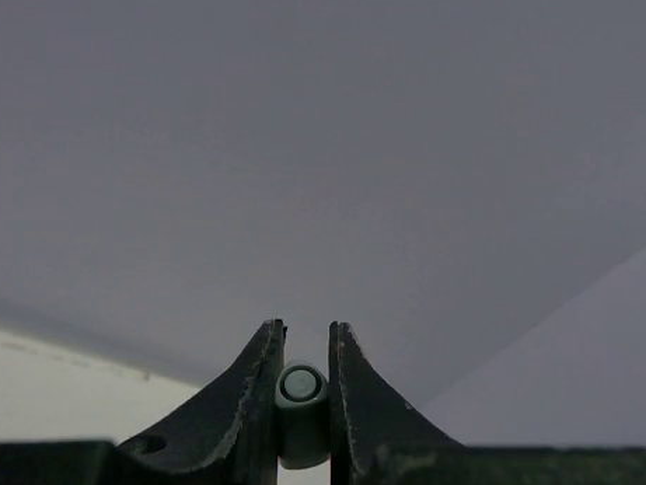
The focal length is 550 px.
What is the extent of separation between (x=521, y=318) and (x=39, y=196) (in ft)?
2.272

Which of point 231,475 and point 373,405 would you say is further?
point 373,405

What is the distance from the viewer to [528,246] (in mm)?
740

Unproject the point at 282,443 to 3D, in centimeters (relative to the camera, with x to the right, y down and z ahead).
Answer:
(-0.9, 4.4, 11.9)

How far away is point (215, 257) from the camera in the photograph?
635mm

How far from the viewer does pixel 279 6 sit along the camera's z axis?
458mm

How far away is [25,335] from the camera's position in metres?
0.633

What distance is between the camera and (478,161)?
2.028 feet

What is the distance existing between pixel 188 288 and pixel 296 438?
1.840 feet

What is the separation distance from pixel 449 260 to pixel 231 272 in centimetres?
28.5

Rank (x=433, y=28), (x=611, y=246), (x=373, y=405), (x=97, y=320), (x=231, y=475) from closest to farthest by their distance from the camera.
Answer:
(x=231, y=475), (x=373, y=405), (x=433, y=28), (x=97, y=320), (x=611, y=246)

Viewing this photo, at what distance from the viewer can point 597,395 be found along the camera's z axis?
78.5 centimetres

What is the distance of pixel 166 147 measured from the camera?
529 mm

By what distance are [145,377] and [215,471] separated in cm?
69.6

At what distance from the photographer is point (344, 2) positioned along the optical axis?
0.466m

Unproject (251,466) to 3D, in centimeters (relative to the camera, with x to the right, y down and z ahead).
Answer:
(-1.1, 3.5, 8.6)

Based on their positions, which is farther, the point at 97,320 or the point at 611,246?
the point at 611,246

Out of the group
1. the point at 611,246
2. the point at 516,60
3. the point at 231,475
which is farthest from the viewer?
the point at 611,246

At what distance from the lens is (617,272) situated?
83.6 centimetres

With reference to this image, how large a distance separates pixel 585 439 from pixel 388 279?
38.0 centimetres

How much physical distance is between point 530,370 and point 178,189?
0.636 metres

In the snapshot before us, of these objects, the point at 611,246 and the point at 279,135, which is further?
the point at 611,246

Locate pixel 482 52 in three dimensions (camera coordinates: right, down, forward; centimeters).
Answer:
(15.5, -18.4, 52.4)
